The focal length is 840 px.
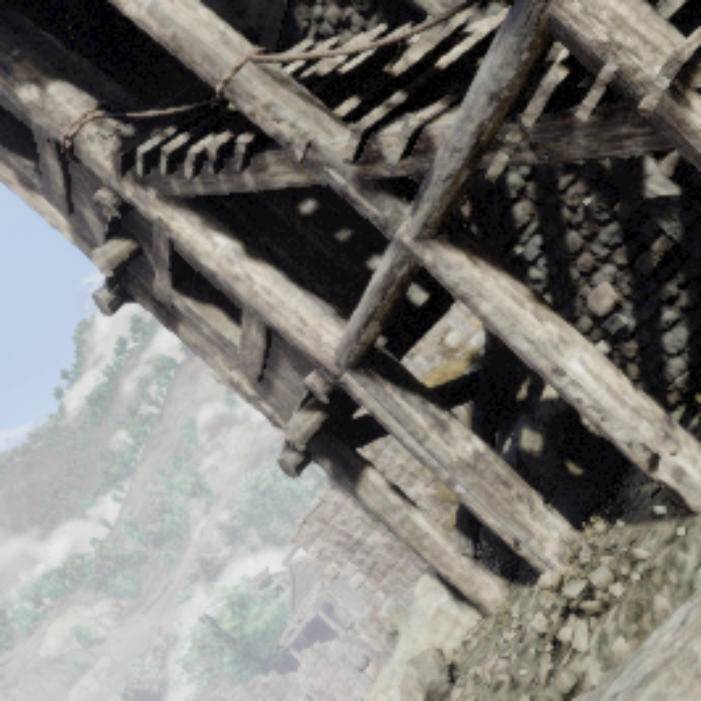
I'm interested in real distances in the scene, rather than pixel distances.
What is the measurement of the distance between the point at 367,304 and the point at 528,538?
2.78 m

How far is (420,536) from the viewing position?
10.0 meters

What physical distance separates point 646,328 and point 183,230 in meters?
4.62

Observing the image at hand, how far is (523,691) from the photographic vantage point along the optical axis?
697cm

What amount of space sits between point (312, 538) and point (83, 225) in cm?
1971

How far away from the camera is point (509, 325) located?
6022mm

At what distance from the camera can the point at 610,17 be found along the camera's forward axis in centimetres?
406

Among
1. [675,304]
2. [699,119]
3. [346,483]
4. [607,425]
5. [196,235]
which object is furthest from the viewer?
[346,483]

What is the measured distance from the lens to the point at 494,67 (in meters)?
4.69

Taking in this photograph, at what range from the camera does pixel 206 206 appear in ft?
27.9

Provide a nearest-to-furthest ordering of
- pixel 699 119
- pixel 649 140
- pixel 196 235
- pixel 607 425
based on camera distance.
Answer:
pixel 699 119 < pixel 649 140 < pixel 607 425 < pixel 196 235

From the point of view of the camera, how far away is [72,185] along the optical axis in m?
10.0

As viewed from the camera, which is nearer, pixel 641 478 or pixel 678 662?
pixel 678 662

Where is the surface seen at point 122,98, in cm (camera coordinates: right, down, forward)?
(-211, -244, 893)

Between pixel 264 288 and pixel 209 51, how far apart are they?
7.89 feet

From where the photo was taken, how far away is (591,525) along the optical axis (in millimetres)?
8550

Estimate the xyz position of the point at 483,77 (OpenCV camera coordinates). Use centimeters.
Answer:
(78, -156, 481)

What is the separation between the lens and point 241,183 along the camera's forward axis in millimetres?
7369

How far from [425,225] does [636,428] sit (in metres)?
2.11

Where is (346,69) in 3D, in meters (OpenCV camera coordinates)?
(0.02, -2.36, 7.34)

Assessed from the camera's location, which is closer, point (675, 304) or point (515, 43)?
point (515, 43)

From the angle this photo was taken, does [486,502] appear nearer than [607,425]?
No

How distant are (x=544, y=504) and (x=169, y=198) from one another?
4.58 m
